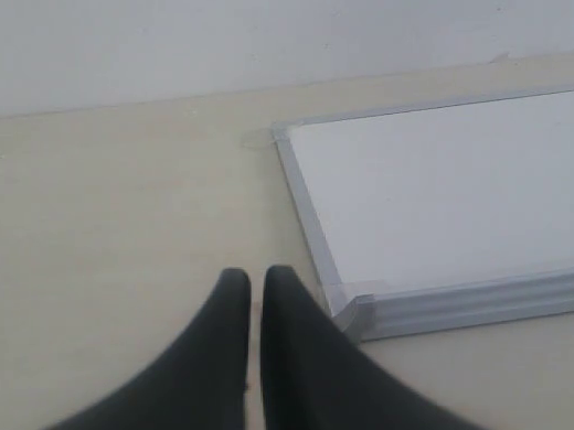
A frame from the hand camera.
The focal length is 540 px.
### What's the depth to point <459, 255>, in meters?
Around 0.403 m.

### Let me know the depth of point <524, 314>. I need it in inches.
Looks like 14.4 in.

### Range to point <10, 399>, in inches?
About 12.8 in from the camera.

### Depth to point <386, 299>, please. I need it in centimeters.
Point <386, 299> sits about 35.0 cm away.

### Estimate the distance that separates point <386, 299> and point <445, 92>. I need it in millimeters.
Straight line: 375 mm.

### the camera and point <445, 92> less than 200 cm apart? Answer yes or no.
yes

